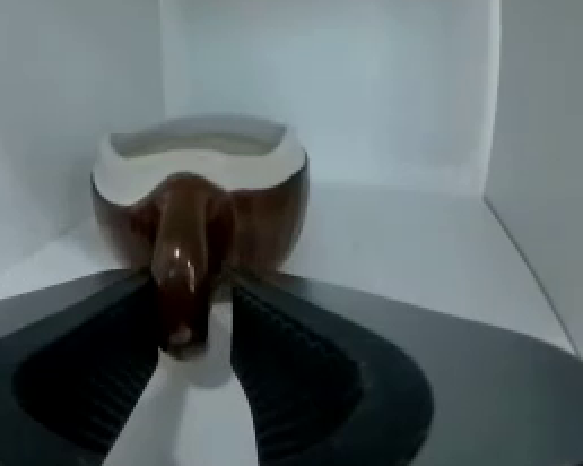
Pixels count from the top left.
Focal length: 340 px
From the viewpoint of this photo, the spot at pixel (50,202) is 17 centimeters away.
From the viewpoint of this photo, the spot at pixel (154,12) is 22 centimeters away.
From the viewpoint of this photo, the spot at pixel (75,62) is 16 centimeters away.
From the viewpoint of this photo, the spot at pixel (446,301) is 17 centimeters away.
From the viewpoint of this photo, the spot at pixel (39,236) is 17 centimeters away.
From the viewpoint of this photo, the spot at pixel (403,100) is 25 centimeters away.
